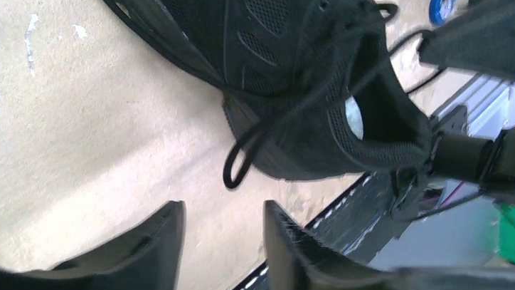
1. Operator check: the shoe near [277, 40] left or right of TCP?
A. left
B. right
B
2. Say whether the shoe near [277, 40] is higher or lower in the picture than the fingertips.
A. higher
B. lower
A
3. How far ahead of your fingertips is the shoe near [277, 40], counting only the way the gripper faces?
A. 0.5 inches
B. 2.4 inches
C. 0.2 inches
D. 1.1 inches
B
